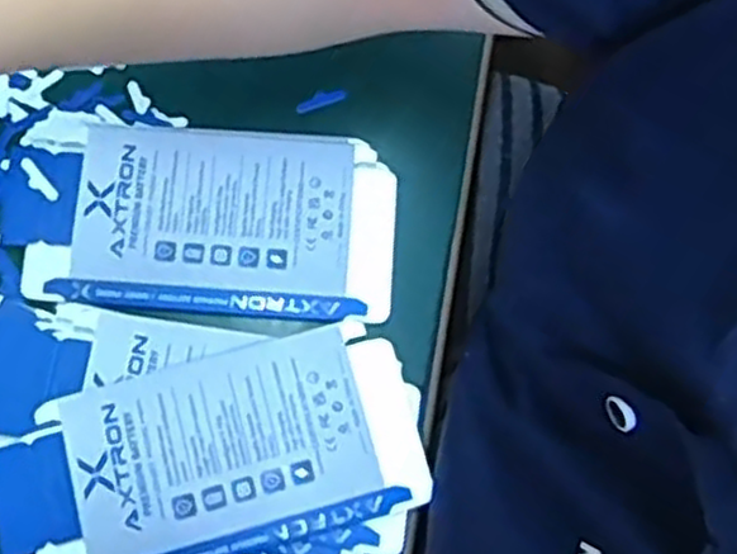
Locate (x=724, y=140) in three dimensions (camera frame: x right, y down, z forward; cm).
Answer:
(9.7, -3.7, 24.9)

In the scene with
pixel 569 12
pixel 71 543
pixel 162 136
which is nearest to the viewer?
pixel 569 12

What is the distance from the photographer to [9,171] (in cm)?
44.4

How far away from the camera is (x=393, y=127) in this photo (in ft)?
1.501

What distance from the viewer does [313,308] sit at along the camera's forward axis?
1.430ft

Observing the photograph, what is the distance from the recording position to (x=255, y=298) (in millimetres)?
434

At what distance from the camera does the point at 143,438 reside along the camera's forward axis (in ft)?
1.355

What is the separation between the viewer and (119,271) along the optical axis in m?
0.432

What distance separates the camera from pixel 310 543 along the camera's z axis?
0.414 metres

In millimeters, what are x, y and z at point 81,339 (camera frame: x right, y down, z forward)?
(-135, 29, 424)

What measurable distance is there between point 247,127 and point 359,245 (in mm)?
84

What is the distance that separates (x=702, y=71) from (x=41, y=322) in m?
0.313

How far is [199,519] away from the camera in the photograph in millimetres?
408

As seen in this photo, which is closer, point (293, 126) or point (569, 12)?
point (569, 12)

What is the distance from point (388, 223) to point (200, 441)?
0.446 ft

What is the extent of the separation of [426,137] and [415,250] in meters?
0.058

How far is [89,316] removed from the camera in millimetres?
427

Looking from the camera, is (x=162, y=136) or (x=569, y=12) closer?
(x=569, y=12)

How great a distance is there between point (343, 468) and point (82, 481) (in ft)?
0.384

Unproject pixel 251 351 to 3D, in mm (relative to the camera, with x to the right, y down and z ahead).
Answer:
(-55, 35, 425)

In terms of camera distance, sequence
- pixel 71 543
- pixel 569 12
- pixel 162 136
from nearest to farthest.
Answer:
pixel 569 12, pixel 71 543, pixel 162 136

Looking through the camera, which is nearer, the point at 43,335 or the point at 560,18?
the point at 560,18

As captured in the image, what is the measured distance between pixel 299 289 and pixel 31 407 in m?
0.135
